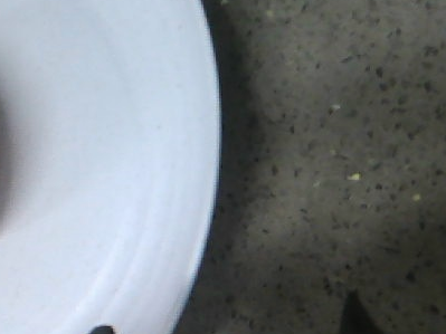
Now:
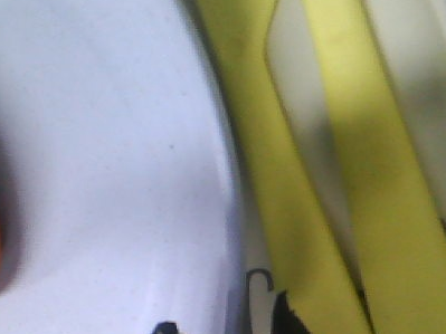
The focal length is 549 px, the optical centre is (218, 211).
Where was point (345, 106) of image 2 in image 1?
out of view
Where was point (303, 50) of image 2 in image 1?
out of view
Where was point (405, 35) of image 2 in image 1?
out of view
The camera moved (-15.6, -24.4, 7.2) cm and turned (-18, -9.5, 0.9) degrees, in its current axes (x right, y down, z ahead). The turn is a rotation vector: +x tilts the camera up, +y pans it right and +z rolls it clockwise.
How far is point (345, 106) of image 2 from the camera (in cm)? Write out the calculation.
Match in image 1: out of view, so can't triangulate
Estimated depth ≈ 12.4 cm
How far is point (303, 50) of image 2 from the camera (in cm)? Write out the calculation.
Match in image 1: out of view, so can't triangulate
Estimated depth ≈ 12.8 cm
